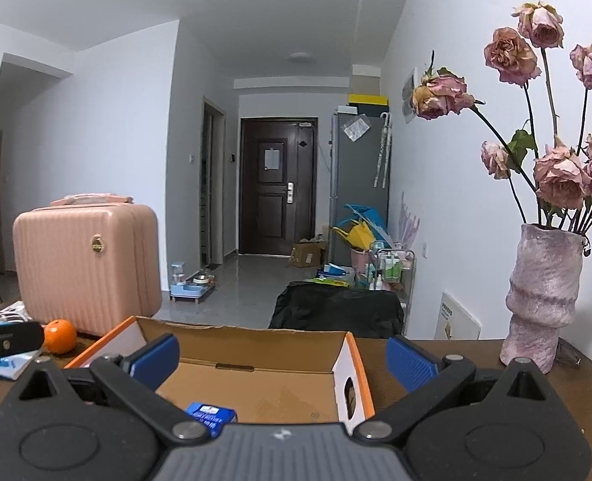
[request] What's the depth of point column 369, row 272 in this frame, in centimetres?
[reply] About 224.1cm
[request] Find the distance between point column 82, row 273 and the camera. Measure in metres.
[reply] About 0.438m
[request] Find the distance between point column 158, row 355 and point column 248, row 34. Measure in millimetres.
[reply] About 3508mm
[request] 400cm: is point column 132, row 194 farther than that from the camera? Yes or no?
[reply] No
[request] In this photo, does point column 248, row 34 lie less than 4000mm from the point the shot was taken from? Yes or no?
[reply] Yes
